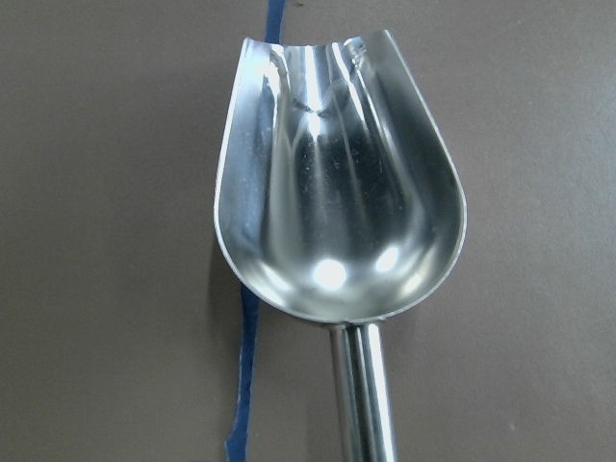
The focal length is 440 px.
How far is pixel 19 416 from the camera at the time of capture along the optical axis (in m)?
0.20

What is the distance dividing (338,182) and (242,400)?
107 mm

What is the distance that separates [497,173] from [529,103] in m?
0.04

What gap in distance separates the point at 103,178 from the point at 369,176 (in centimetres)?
13.0

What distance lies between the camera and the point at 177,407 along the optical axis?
0.653 ft

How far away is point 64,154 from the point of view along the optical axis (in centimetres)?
22.1

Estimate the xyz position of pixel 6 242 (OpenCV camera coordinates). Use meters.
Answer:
(-0.145, 0.006, 0.212)

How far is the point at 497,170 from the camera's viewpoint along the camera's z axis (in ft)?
0.74

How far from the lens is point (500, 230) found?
0.22 meters

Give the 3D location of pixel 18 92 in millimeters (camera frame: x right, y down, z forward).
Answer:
(-149, -70, 227)

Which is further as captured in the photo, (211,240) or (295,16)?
(295,16)

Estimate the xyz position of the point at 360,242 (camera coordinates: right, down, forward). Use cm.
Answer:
(2.1, 0.5, 18.4)

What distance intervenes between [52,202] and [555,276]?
248mm

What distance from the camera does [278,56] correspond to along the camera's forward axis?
228 millimetres

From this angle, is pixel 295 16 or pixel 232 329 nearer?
pixel 232 329

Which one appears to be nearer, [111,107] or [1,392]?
[1,392]

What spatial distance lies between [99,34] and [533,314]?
263 mm

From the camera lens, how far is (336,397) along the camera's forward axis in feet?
0.66

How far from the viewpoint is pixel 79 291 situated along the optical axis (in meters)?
0.21

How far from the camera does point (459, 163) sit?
0.23 m

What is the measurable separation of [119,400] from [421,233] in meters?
0.15
